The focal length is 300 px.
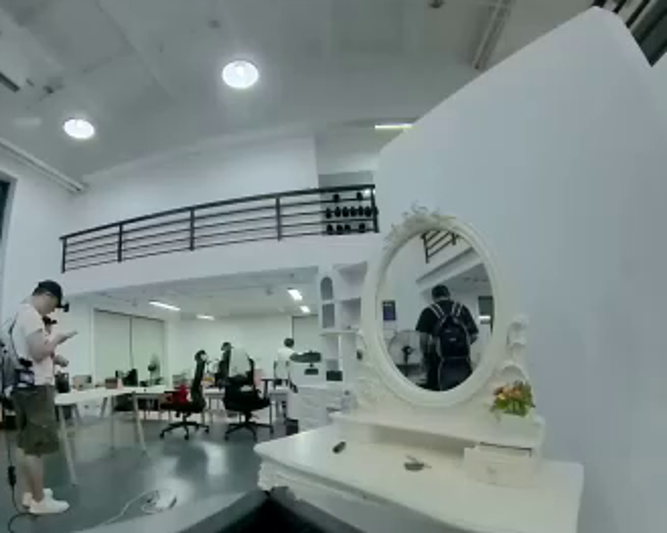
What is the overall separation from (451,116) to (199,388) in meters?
3.804

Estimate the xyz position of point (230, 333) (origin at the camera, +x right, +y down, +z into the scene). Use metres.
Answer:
(-1.960, 1.242, 5.532)

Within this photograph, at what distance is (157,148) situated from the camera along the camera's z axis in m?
5.197

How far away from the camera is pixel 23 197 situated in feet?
12.881

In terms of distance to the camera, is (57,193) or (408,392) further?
(57,193)

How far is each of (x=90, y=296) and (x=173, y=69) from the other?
4228mm

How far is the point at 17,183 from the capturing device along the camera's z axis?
3.824 metres

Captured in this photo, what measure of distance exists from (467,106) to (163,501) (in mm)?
3223

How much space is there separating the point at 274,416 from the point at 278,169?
13.283 feet

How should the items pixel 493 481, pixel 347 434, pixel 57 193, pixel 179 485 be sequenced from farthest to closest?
pixel 57 193 → pixel 179 485 → pixel 347 434 → pixel 493 481

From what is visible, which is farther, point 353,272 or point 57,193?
point 57,193

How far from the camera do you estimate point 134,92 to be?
4.271 meters

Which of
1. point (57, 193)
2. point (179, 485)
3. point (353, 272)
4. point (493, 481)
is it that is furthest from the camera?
point (57, 193)

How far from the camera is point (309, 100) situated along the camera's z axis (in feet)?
16.557

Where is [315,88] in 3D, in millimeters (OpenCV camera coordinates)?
(-204, -2897, 4888)

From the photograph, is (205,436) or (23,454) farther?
(205,436)

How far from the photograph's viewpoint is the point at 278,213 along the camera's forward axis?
4.979 m

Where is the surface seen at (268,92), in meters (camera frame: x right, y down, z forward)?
(-0.937, -2.867, 4.819)

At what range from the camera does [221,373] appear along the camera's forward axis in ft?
12.167

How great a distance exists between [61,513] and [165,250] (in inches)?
166.65

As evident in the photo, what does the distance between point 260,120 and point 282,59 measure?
3.682ft

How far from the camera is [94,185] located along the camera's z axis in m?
5.217

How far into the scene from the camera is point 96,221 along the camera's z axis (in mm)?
4921
